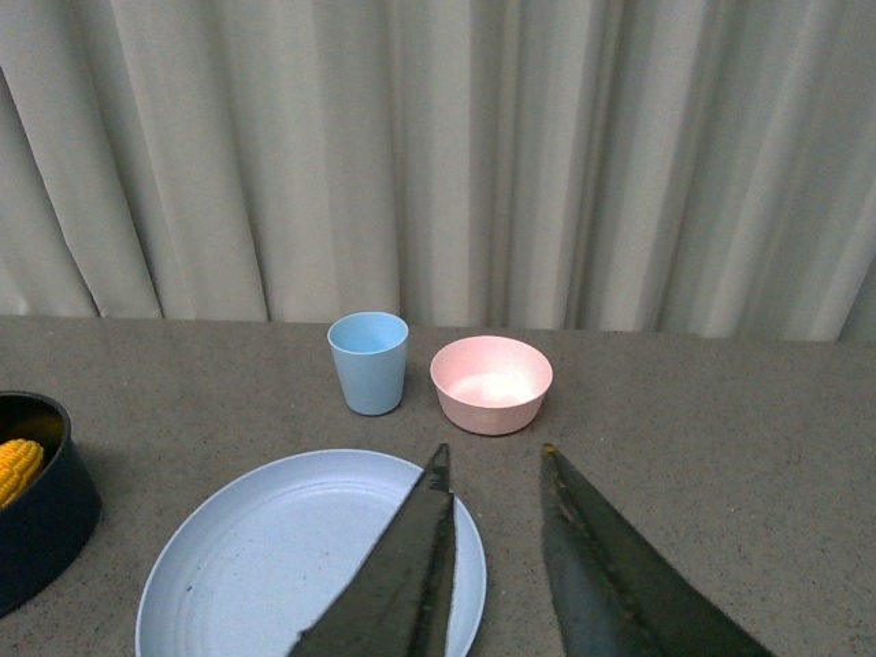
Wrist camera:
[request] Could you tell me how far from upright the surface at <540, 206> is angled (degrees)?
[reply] 1
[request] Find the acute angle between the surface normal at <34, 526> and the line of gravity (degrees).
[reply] 86
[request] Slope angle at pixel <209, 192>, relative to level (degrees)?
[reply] 88
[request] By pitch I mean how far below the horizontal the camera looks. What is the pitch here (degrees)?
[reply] 30
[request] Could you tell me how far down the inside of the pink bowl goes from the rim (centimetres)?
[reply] 4.3
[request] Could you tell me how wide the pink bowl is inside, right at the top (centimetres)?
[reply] 11.5
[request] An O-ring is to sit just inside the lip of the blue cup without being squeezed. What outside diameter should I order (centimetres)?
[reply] 7.6
